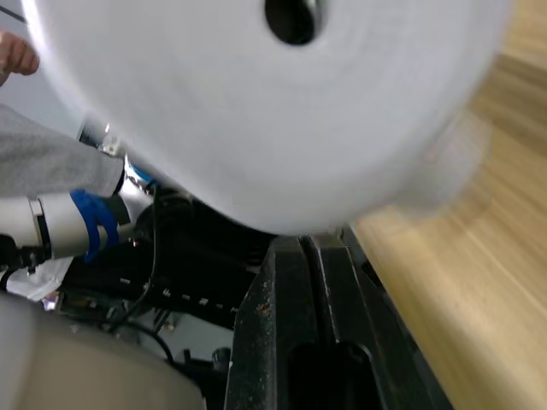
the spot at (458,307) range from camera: 10.8 inches
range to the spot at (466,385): 9.8 inches
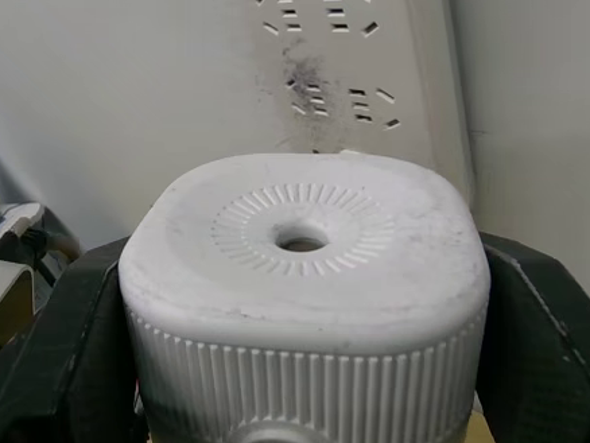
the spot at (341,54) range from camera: 7.6 inches
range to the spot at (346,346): 2.6 inches
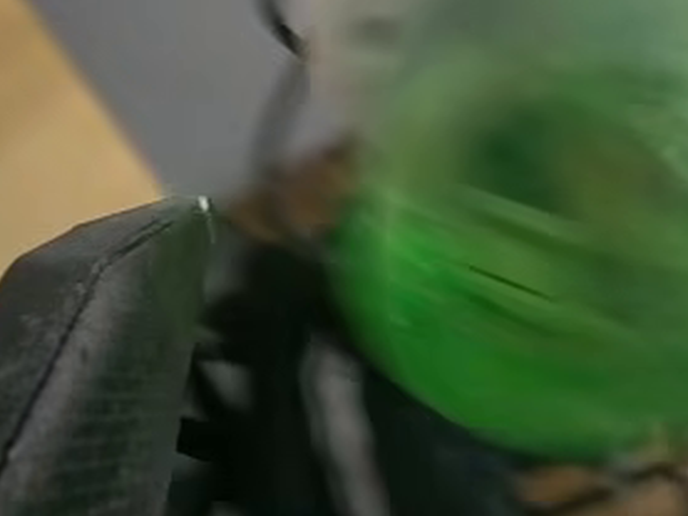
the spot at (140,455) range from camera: 3.2 inches
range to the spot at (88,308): 3.0 inches
